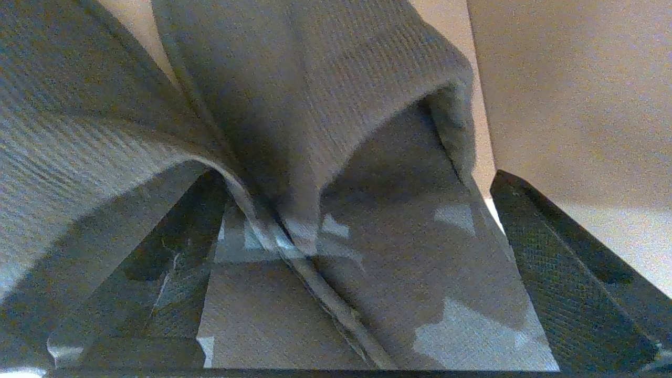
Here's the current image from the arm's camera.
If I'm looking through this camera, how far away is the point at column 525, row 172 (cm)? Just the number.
19.8
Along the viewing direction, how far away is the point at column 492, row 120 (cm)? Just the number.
21.2
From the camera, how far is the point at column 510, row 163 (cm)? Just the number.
20.7
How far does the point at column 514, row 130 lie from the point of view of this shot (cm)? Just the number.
19.9
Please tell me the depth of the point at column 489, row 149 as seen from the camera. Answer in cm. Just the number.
21.8
